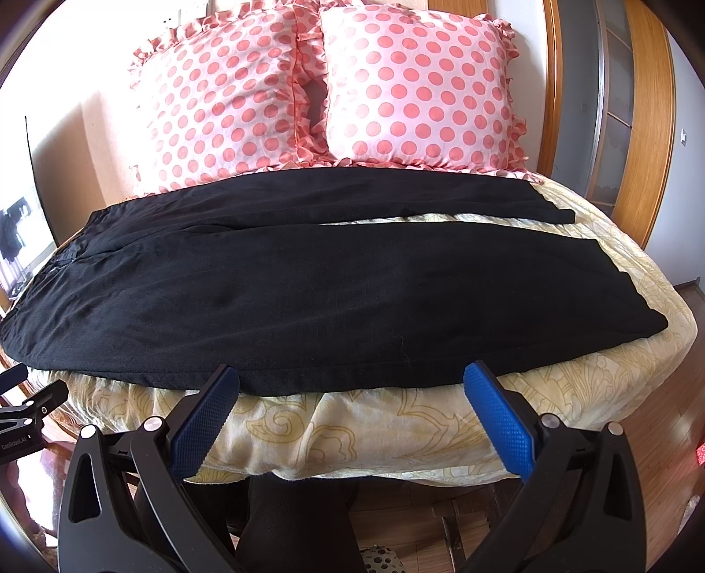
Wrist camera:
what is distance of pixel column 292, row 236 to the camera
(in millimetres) Pixel column 292, row 236 sits 219 millimetres from the camera.
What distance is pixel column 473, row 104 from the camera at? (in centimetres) The depth of pixel column 473, row 104 is 35.4 centimetres.
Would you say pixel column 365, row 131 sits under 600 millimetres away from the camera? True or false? true
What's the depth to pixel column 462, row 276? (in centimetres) The camera is separated from pixel column 462, row 276 by 17.9 centimetres.
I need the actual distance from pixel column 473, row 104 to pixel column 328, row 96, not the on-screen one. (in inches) The direct distance between pixel column 473, row 104 and pixel column 328, row 96 works out to 10.6 inches.
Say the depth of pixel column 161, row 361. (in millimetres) The distance from the camera to pixel column 161, row 361 is 129 millimetres.
